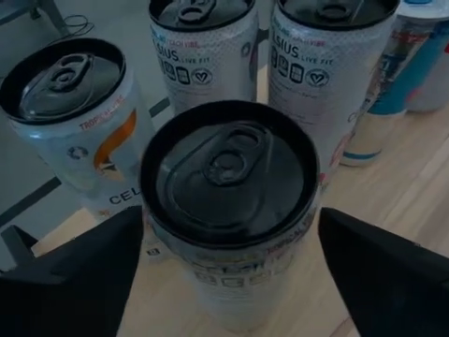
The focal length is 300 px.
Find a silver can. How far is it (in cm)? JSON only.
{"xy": [328, 34], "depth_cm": 12.9}
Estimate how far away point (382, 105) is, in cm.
20.6
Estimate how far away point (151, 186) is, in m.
0.092
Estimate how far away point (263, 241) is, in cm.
7.9
